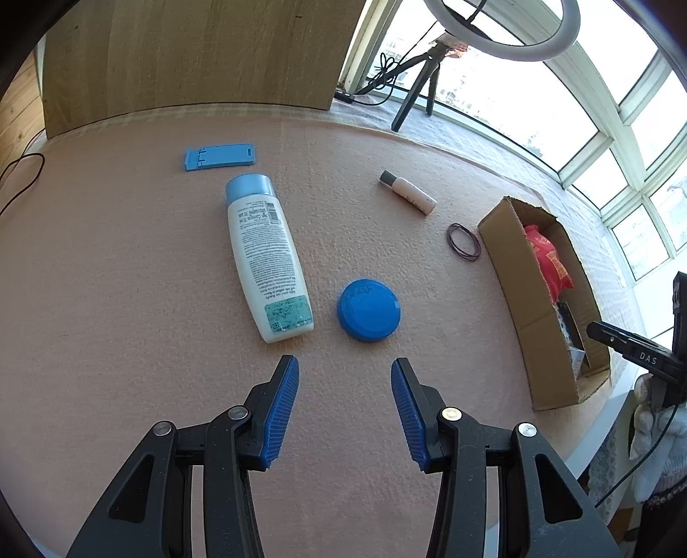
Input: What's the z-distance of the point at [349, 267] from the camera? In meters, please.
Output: The point at [349, 267] sits 0.226 m from the camera.
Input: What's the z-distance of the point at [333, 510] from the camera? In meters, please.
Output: The point at [333, 510] sits 0.136 m from the camera.
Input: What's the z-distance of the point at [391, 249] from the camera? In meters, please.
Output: The point at [391, 249] sits 0.249 m from the camera.
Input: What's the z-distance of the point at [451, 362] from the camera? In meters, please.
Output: The point at [451, 362] sits 0.217 m from the camera.
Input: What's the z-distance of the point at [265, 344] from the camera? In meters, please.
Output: The point at [265, 344] sits 0.177 m from the camera.
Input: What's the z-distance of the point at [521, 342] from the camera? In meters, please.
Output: The point at [521, 342] sits 0.251 m from the camera.
